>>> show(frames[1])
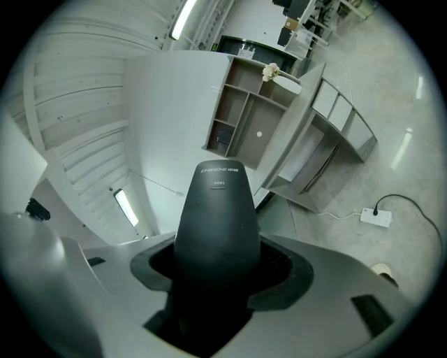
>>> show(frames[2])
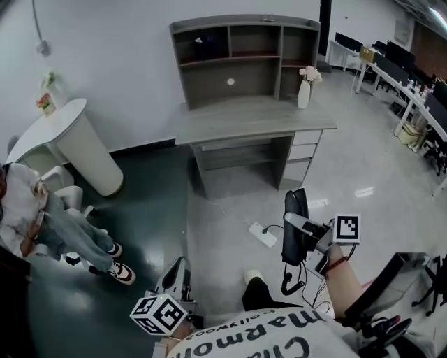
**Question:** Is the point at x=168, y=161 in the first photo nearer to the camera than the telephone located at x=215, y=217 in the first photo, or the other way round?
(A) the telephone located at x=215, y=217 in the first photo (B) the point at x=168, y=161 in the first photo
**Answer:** A

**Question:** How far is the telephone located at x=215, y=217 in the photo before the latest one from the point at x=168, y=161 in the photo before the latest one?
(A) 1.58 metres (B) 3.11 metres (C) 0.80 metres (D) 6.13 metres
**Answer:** A

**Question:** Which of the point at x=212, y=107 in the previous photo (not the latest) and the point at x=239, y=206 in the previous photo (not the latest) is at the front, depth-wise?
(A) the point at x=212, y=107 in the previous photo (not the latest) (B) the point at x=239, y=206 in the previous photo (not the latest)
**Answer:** B

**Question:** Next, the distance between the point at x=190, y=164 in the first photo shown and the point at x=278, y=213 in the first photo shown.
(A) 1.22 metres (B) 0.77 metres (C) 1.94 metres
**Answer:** A

